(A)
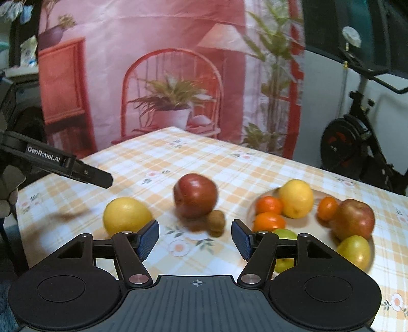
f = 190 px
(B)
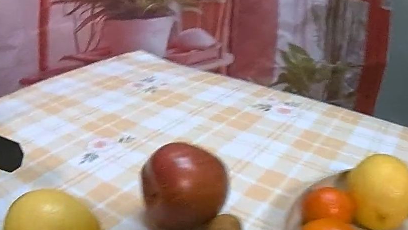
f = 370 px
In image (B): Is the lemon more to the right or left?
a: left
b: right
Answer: b
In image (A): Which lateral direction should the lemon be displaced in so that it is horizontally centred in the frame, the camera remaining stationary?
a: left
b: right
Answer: a
